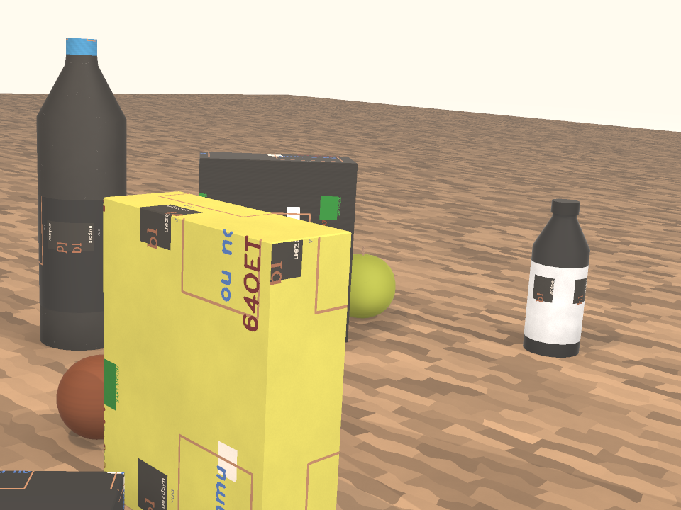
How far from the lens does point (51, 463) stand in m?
0.69

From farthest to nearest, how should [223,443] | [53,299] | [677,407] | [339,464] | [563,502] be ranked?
[53,299], [677,407], [339,464], [563,502], [223,443]

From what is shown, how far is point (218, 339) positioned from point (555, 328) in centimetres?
55.4

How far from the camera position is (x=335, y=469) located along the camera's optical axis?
0.57m

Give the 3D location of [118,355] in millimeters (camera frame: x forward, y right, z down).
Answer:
(620, -148, 67)

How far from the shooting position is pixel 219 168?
96.1cm

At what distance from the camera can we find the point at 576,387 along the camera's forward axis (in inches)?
36.19

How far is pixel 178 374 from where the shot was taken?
57.2cm

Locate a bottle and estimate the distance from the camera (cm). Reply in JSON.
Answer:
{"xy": [557, 285], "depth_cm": 99.2}

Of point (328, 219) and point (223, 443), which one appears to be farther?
point (328, 219)

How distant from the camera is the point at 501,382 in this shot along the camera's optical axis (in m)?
0.92

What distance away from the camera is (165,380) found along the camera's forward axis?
0.58m

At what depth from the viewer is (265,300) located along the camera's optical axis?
1.654 feet

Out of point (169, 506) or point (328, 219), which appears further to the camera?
point (328, 219)

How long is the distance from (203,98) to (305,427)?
5.30 meters

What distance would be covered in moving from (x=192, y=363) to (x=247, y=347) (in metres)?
0.06

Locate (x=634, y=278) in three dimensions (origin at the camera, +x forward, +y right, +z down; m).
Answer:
(1.410, 0.445, 0.036)

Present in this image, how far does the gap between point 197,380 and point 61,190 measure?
0.43m
